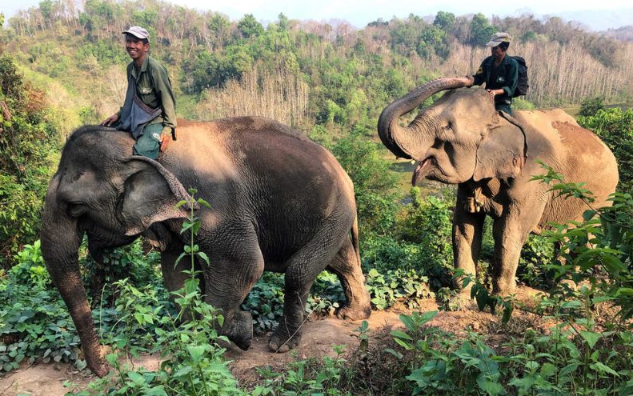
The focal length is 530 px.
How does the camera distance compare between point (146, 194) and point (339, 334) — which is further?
point (339, 334)

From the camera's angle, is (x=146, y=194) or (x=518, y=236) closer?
(x=146, y=194)

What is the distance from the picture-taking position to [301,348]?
5.10 metres

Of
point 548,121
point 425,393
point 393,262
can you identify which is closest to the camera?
point 425,393

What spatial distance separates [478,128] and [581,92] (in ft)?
273

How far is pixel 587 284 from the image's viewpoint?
7.11m

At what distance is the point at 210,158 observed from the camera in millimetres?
4486

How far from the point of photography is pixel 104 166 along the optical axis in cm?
414

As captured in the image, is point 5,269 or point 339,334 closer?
point 339,334

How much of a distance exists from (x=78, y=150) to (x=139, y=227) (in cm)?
79

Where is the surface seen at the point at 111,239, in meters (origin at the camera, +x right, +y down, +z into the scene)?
(-1.67, 0.34, 4.29)

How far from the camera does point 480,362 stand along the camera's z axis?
280 cm

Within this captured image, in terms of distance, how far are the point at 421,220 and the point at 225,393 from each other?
978 centimetres

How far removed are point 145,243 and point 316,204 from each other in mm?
4070

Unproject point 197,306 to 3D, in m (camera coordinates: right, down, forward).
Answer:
(-0.64, 0.59, 2.85)

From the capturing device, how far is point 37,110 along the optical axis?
16205mm

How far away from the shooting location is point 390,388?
12.0 feet

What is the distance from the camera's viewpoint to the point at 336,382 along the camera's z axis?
3512 millimetres

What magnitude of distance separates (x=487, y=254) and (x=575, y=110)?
224ft

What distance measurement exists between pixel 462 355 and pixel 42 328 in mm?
3779

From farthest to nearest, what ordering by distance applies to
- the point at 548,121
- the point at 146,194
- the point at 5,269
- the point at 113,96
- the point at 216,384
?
the point at 113,96
the point at 5,269
the point at 548,121
the point at 146,194
the point at 216,384

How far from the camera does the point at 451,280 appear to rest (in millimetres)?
6817

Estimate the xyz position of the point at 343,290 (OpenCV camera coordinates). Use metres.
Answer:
(0.31, 1.07, 6.06)
